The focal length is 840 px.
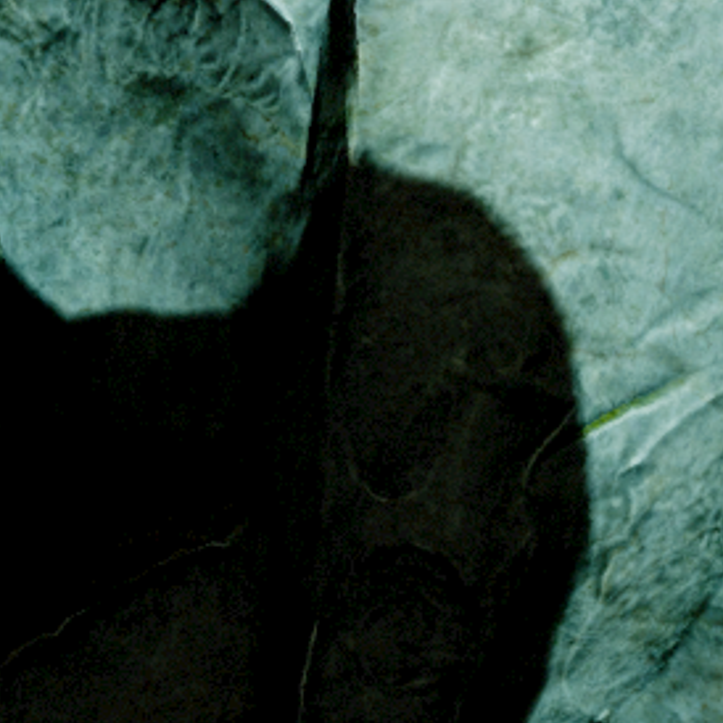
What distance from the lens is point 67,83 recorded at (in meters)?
2.30

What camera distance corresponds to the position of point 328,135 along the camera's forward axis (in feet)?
7.14

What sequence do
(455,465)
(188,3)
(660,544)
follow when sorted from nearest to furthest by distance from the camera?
(455,465) < (188,3) < (660,544)

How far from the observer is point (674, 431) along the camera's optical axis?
225cm

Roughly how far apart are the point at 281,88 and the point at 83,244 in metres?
0.76

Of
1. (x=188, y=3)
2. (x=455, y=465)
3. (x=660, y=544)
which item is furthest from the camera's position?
(x=660, y=544)

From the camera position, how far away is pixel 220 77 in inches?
90.6

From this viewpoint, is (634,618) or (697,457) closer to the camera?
(697,457)

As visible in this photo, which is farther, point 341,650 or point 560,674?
point 560,674

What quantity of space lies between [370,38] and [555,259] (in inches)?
27.8

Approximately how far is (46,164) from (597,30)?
5.00 ft

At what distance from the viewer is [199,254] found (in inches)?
97.0

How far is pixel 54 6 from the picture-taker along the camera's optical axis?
7.21 feet

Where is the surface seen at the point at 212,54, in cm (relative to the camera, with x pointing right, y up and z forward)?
(-42, 85, 228)

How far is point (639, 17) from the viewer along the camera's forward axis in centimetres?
220

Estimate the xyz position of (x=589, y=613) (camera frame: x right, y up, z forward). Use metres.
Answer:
(0.58, -0.67, 2.37)

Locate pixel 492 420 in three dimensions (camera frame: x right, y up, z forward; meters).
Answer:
(0.29, -0.14, 2.08)

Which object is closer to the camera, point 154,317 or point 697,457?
point 697,457

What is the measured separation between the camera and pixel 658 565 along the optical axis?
8.02 ft

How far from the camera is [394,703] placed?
2172 millimetres

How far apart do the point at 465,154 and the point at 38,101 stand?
1.21m

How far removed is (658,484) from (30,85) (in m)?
1.99

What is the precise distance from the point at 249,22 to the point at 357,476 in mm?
1234
